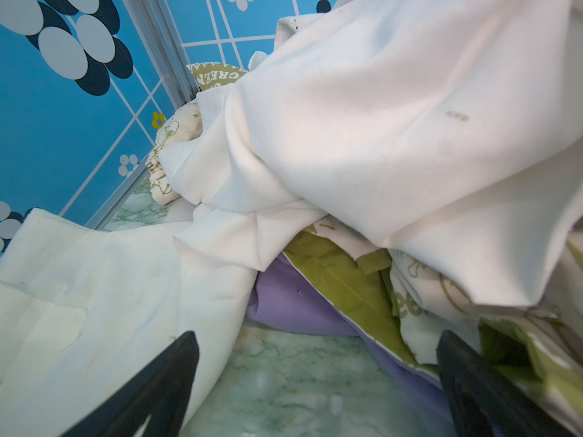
For my depth test, please say which of the lavender cloth located at <292, 302> and the white cloth located at <404, 113> is the farther object.
The lavender cloth.
Estimate depth: the desk located at <284, 378>.
Around 15.0 cm.
Out of the spot at <40, 272> and the spot at <185, 238>, which is closer in?
The spot at <185, 238>.
Can you tell me which is farther away, the spot at <24, 56> or the spot at <443, 283>?
The spot at <24, 56>.
Camera distance of the spot at <448, 212>?
Around 8.1 cm.
How far is the spot at <24, 56> away from the white cloth located at <404, 113>?
Around 36.0 cm.
